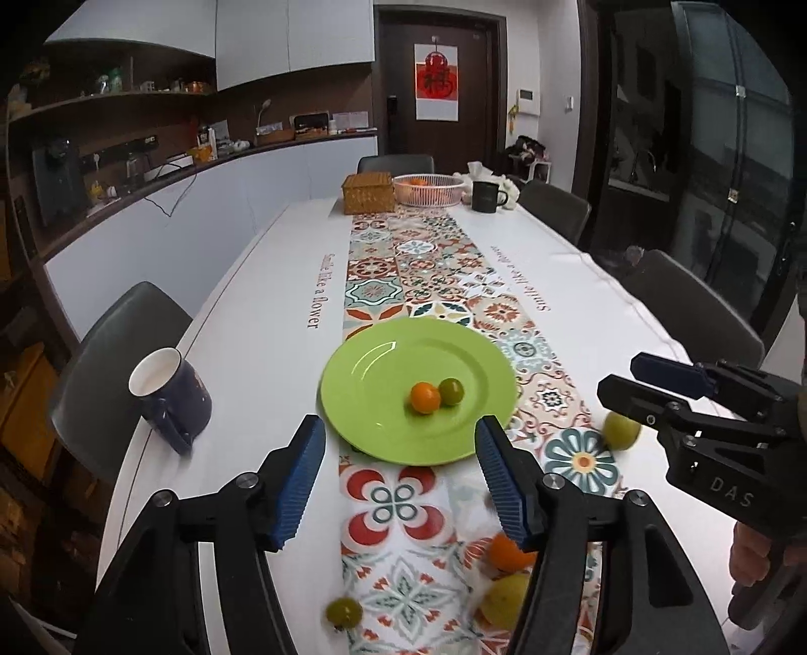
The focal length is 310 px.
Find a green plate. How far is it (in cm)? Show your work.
Position in the image: (371, 374)
Opposite edges: (320, 391), (516, 391)
Size in the image = 516 - 320 = 196 px
True size ≈ 21.6 cm
Distance from the camera = focal length * true size / size in the image = 310 * 21.6 / 196 = 34.2 cm
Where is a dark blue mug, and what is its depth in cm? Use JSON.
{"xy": [175, 401], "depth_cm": 26.1}
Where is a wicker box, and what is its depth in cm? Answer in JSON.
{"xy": [368, 192], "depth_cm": 85.8}
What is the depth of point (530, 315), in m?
0.47
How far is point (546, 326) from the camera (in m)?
0.44
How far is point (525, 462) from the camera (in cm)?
8.8
